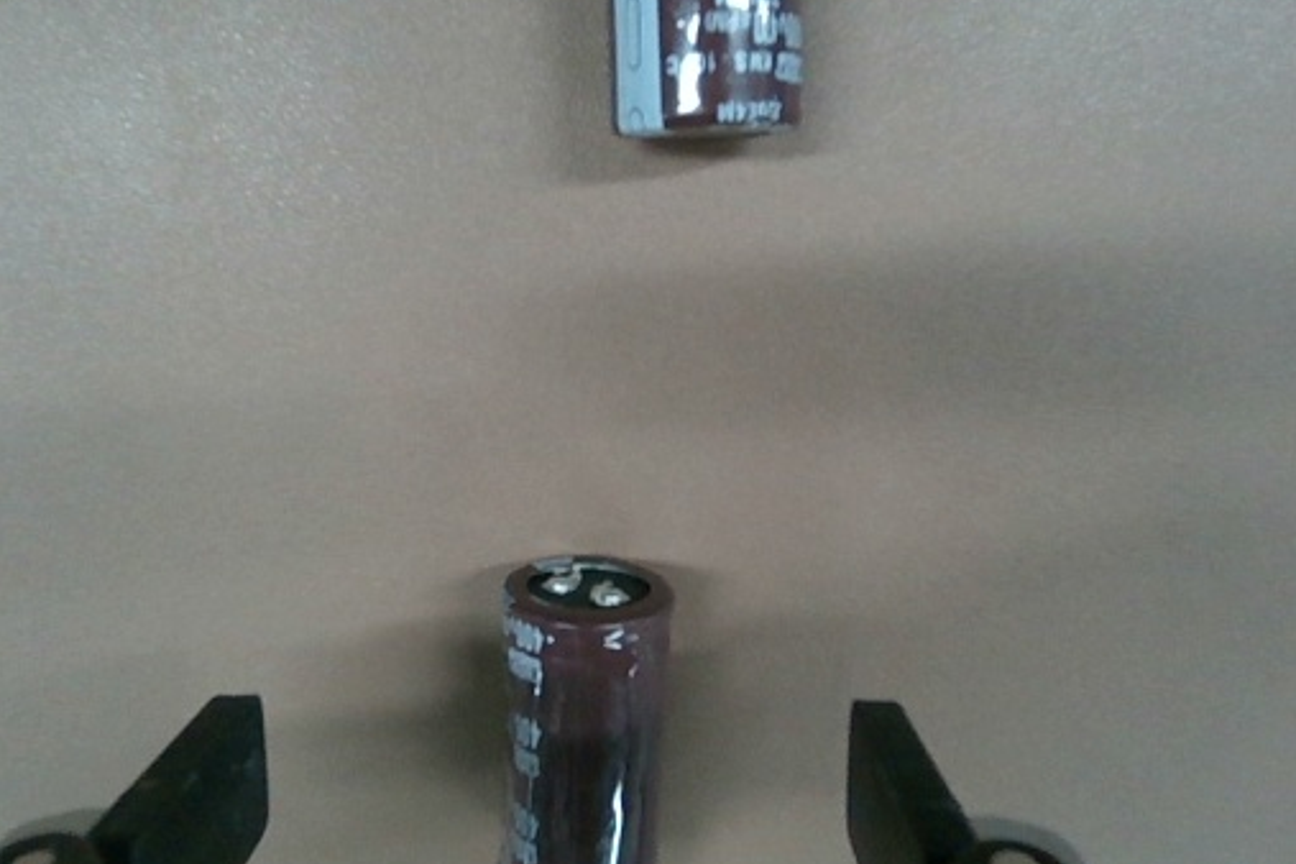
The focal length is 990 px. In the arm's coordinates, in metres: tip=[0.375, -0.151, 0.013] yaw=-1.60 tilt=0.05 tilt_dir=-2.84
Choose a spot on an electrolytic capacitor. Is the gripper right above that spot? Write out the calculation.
Electrolytic capacitor: at (581, 755)
Where the gripper would land: (556, 756)
Error right in the picture ≈ 0.005 m
Error up in the picture ≈ 0.001 m
Picture right, in the arm's axes = (cos(yaw), sin(yaw)) = (cos(-1.60), sin(-1.60)) = (-0.029, -1.000)
Picture up, in the arm's axes = (-sin(yaw), cos(yaw)) = (1.000, -0.029)
Move = error right × picture right + error up × picture up = 0.005 × (-0.029, -1.000) + 0.001 × (1.000, -0.029) = (0.001, -0.005) m
New position = tip + move = (0.375, -0.151) + (0.001, -0.005) = (0.376, -0.156) m
Distance to move = √(0.001² + (-0.005)²) = 0.005 m
Lined up (within 0.02 m)? 0.005 < 0.02, so yes
